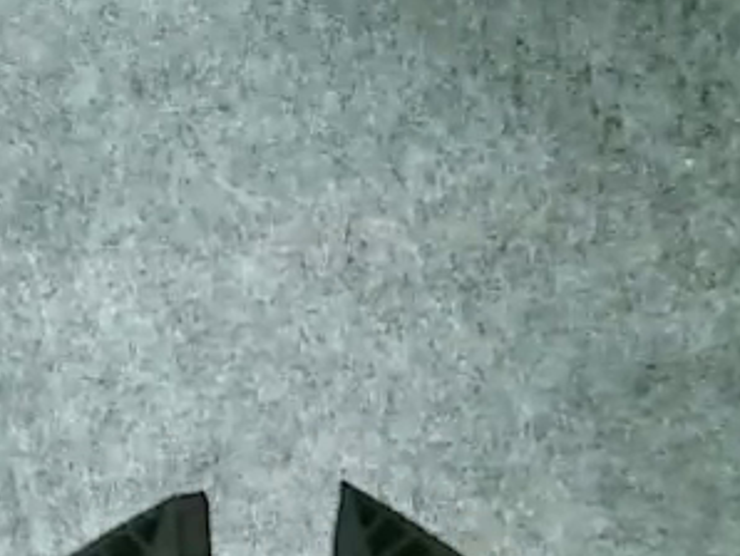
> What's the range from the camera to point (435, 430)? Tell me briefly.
Estimated at 235 mm.
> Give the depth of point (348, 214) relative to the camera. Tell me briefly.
225 mm from the camera.
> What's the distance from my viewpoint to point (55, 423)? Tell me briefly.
About 231 mm from the camera.
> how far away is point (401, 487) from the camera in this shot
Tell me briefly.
That's 237 mm.
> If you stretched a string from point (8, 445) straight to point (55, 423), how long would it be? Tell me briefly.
Just about 12 mm.
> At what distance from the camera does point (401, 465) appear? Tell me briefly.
236 mm, roughly.
